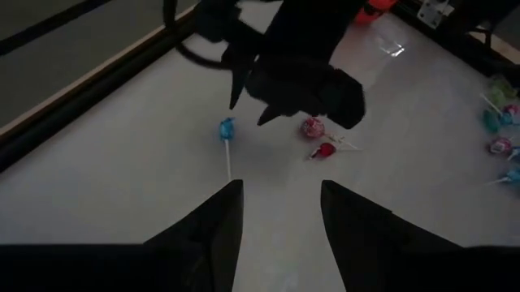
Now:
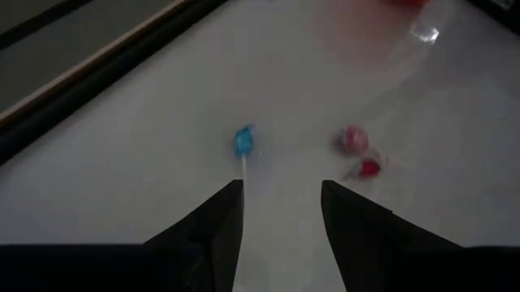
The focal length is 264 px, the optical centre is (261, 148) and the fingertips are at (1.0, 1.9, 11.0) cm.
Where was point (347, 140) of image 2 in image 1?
[307, 128]
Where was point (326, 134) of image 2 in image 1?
[291, 124]
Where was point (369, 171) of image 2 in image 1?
[326, 153]
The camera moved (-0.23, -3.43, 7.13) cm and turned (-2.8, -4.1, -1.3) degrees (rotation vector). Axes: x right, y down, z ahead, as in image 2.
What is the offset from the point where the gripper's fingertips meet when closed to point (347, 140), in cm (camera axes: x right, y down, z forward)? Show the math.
Same point in image 1: (307, 128)
Lens distortion: small
Corrected for the turn = (307, 128) rotated by (2.8, 4.1, 1.3) degrees = (328, 116)
Shift in y = 116 - 140 = -24 px
Pixels from centre = 116 - 148 = -32 px
Depth = (focal length * move down - pixels from centre * move ahead) / shift = (264 * (-3.43) - (-32) * 7.13) / (-24) = (-905.52 - (-228.16)) / (-24) = -677.36 / (-24) = 28.2 cm
Right of the camera = (x - centre x) * depth / focal length = (347 - 261) * 28.2 / 264 = 9.2 cm
Down from the camera = (y - centre y) * depth / focal length = (140 - 148) * 28.2 / 264 = -0.9 cm
From the fingertips = (right, down, depth) - fingertips = (9.2, -0.9, 28.2) - (1.0, 1.9, 11.0) = (8.2, -2.8, 17.2) cm
Between the fingers? no
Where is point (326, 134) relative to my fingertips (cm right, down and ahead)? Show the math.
Same point in image 1: (291, 124)
Lens distortion: small
Corrected for the turn = (291, 124) rotated by (2.8, 4.1, 1.3) degrees = (311, 112)
Shift in y = 112 - 134 = -22 px
Pixels from centre = 112 - 148 = -36 px
Depth = (focal length * move down - pixels from centre * move ahead) / shift = (264 * (-3.43) - (-36) * 7.13) / (-22) = (-905.52 - (-256.68)) / (-22) = -648.84 / (-22) = 29.5 cm
Right of the camera = (x - centre x) * depth / focal length = (326 - 261) * 29.5 / 264 = 7.3 cm
Down from the camera = (y - centre y) * depth / focal length = (134 - 148) * 29.5 / 264 = -1.6 cm
From the fingertips = (right, down, depth) - fingertips = (7.3, -1.6, 29.5) - (1.0, 1.9, 11.0) = (6.3, -3.5, 18.5) cm
Between the fingers? no
